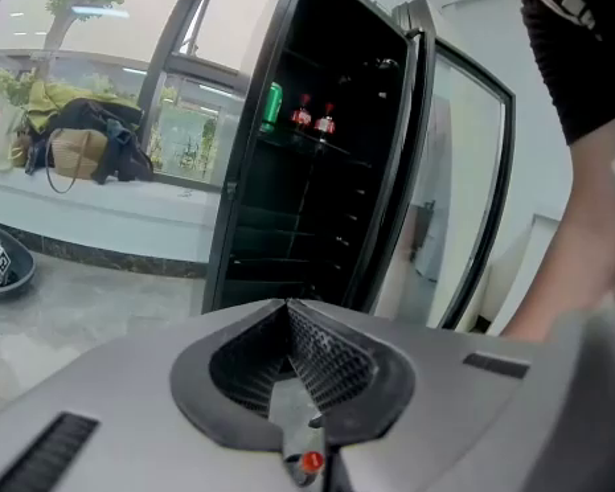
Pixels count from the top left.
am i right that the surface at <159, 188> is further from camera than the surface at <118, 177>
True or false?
True
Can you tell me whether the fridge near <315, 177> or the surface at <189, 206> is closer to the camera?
fridge near <315, 177>
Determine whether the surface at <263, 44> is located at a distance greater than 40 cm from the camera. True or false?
False
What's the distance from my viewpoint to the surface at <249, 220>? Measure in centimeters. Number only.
58
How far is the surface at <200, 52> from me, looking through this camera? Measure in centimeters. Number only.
67
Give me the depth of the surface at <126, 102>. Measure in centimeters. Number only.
52
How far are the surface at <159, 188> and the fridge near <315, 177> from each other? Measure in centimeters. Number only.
74
